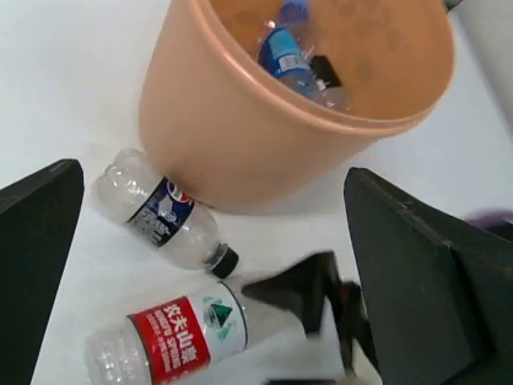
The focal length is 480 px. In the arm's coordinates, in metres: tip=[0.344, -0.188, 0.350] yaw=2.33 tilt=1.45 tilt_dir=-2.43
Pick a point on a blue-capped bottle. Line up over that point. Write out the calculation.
Blue-capped bottle: at (281, 55)
Spot straight below the gripper: (69, 331)
Offset right in the image: about 0.117 m
Offset up in the image: about 0.205 m
Image right, in the arm's axes = (cos(yaw), sin(yaw)) = (cos(2.33), sin(2.33)) = (-0.688, 0.725)
Image up, in the arm's axes = (-sin(yaw), cos(yaw)) = (-0.725, -0.688)
Move = offset right * image right + offset up * image up = 0.117 * (-0.688, 0.725) + 0.205 * (-0.725, -0.688) = (-0.229, -0.056) m
Goal = tip + move = (0.344, -0.188) + (-0.229, -0.056) = (0.115, -0.244) m
Length of the move = sqrt((-0.229)^2 + (-0.056)^2) = 0.236 m
Lined up to begin with (within 0.02 m)? 0.236 >= 0.02, so no
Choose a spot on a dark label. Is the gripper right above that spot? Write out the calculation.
Dark label: at (163, 212)
Spot straight below the gripper: (69, 331)
Offset right in the image: about 0.059 m
Offset up in the image: about 0.097 m
Image right, in the arm's axes = (cos(yaw), sin(yaw)) = (cos(2.33), sin(2.33)) = (-0.688, 0.725)
Image up, in the arm's axes = (-sin(yaw), cos(yaw)) = (-0.725, -0.688)
Move = offset right * image right + offset up * image up = 0.059 * (-0.688, 0.725) + 0.097 * (-0.725, -0.688) = (-0.111, -0.024) m
Goal = tip + move = (0.344, -0.188) + (-0.111, -0.024) = (0.233, -0.212) m
Length of the move = sqrt((-0.111)^2 + (-0.024)^2) = 0.114 m
Lined up (within 0.02 m)? 0.114 >= 0.02, so no
